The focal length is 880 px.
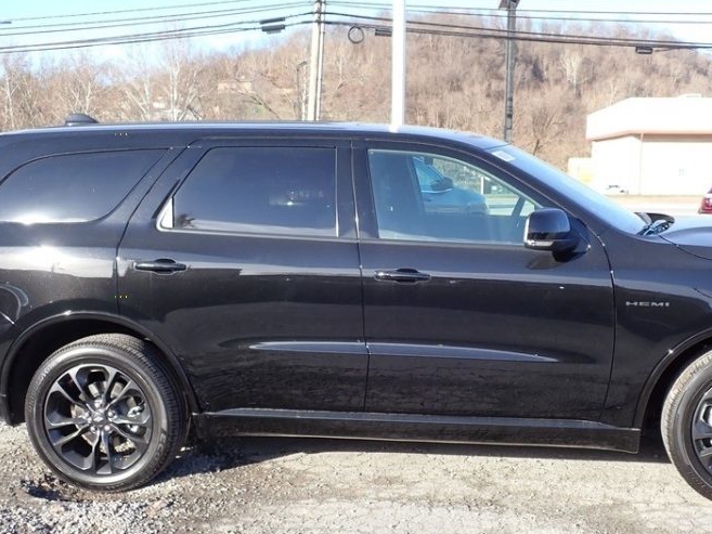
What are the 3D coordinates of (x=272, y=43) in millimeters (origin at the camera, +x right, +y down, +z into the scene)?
(-5177, -13960, 56594)

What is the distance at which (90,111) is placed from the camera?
167 ft

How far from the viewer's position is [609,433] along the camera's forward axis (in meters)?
4.23

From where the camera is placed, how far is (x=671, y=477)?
4547mm

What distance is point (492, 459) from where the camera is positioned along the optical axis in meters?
4.82

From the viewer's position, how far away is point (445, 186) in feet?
14.8

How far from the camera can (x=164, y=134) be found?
15.7 feet

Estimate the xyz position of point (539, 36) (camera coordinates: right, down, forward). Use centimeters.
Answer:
(693, -872, 3342)

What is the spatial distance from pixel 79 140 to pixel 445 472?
8.65ft

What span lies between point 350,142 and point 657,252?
1.63 metres

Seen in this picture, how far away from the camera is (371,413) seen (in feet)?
14.6

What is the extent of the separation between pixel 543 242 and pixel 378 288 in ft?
2.70

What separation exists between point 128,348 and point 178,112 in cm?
4437

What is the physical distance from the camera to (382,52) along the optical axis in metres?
69.5

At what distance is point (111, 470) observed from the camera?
462 cm

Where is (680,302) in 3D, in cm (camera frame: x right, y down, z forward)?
(153, 17, 408)

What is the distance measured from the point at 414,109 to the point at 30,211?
75.2 metres

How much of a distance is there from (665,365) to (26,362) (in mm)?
3300
